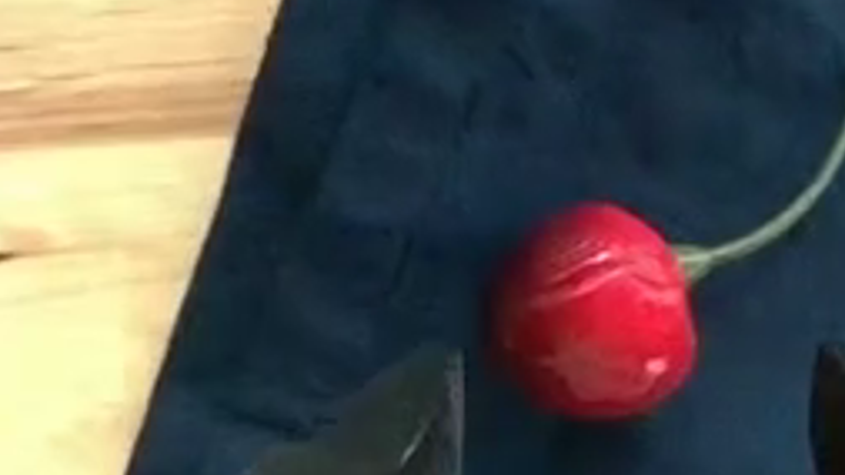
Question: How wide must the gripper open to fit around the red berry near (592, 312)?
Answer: 0.8in wide.

